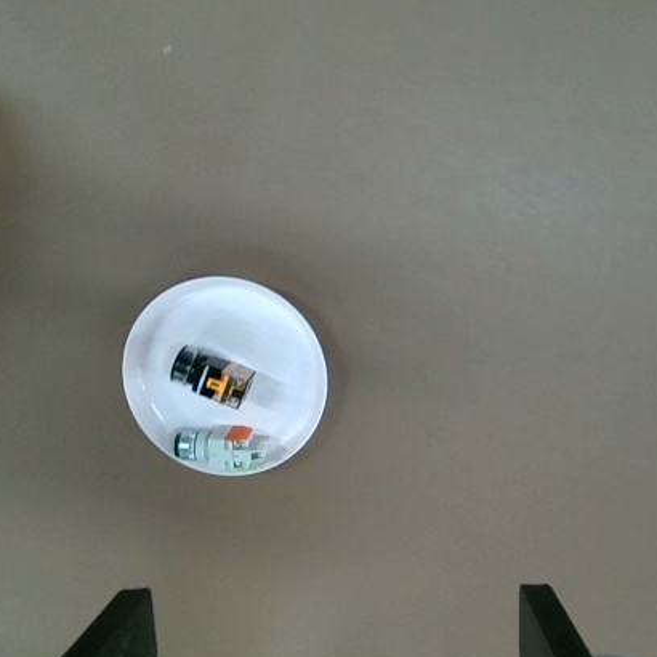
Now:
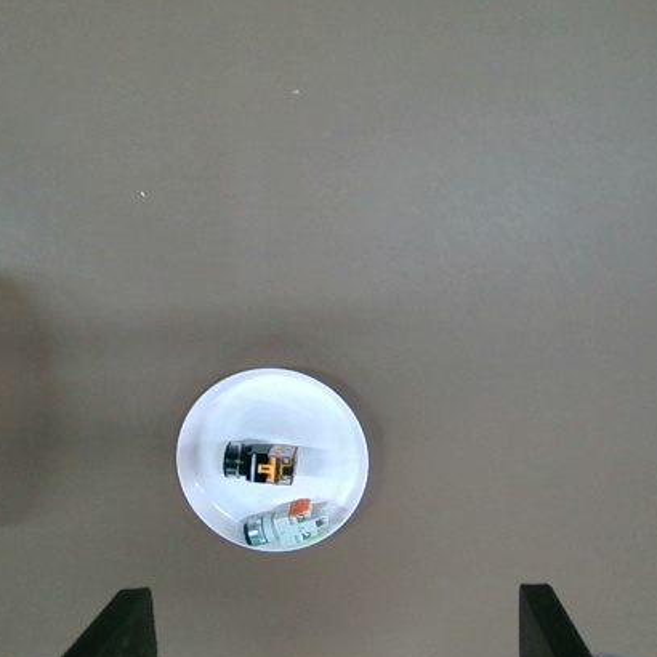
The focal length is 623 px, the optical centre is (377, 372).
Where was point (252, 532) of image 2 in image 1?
[182, 445]
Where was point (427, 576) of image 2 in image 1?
[348, 540]
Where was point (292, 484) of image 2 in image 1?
[238, 408]
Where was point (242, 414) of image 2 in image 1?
[207, 320]
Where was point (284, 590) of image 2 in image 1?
[199, 511]
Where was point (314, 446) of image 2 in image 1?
[273, 376]
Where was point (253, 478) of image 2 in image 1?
[200, 390]
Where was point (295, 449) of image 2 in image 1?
[252, 373]
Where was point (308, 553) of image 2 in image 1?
[235, 483]
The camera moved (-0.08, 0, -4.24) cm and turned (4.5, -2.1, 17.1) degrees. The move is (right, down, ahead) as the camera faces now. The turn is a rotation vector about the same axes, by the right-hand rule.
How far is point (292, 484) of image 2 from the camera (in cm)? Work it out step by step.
In image 1: (238, 408)
Lens distortion: small
Corrected for the turn = (238, 408) rotated by (-4.5, 2.1, -17.1) degrees = (284, 492)
Parallax in x = 284 − 292 = -8 px, too small to triangulate
Depth by eye ≈ 61.3 cm
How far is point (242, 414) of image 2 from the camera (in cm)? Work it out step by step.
In image 1: (207, 320)
Lens distortion: small
Corrected for the turn = (207, 320) rotated by (-4.5, 2.1, -17.1) degrees = (231, 417)
Parallax in x = 231 − 242 = -11 px
Pixels from centre = 231 − 377 = -146 px
Depth = (focal length × move right − pixels from centre × move ahead) / parallax = (623 × (-0.08) − (-146) × (-4.24)) / (-11) = (-49.84 − 619.04) / (-11) = -668.88 / (-11) = 60.8 cm
